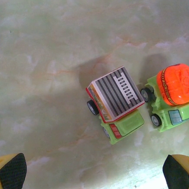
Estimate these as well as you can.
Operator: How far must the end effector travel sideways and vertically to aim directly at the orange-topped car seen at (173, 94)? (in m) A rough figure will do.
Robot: Before approaching the orange-topped car seen at (173, 94), the arm must first move 0.06 m to the right and 0.02 m up.
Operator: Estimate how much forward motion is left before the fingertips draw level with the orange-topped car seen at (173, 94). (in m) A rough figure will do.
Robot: Depth-wise, along the approach, the orange-topped car seen at (173, 94) lies in front of the fingers by 0.04 m.
